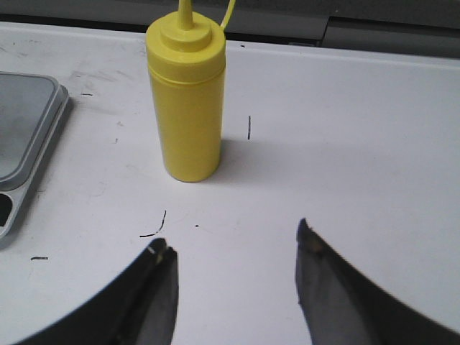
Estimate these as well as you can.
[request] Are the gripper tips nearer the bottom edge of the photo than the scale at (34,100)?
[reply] yes
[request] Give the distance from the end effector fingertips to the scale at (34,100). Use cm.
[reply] 35.8 centimeters
